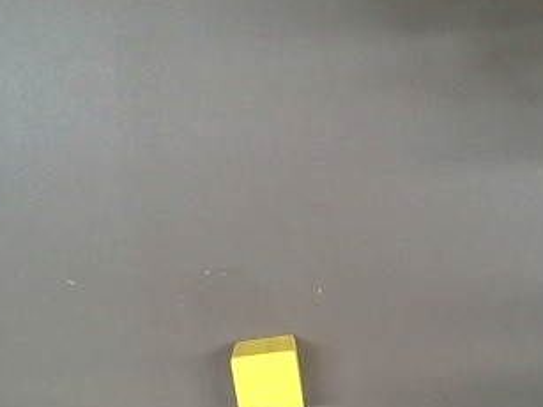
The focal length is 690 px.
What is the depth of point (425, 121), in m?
0.526
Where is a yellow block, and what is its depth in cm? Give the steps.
Position in the image: (267, 377)
Opposite edges: (233, 381), (302, 372)
Size in the image = √((302 − 233)² + (381 − 372)²) = 70 px
Actual size ≈ 5.2 cm
Distance = focal length × actual size / size in the image = 690 × 5.2 / 70 = 51.3 cm
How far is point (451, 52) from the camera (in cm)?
51.7
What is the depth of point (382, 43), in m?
0.516
